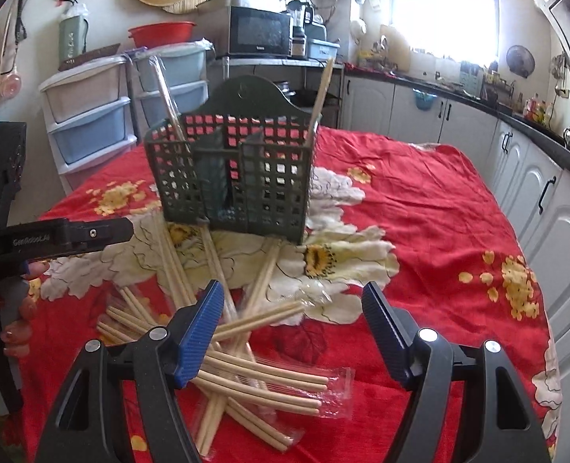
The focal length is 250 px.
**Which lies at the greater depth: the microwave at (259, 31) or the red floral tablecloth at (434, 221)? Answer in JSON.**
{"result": "microwave"}

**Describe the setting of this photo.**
It is a kitchen with a cloth-covered table in front of cabinets and a window.

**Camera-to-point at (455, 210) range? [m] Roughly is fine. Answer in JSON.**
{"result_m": 0.29}

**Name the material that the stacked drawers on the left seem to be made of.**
Translucent plastic

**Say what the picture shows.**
A robot gripper with dark fingers reaches over a table with a red floral cloth, where wrapped pairs of chopsticks lie scattered in front of a dark green slotted basket.

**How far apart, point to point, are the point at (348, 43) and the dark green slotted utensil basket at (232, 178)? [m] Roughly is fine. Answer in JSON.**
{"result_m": 2.21}

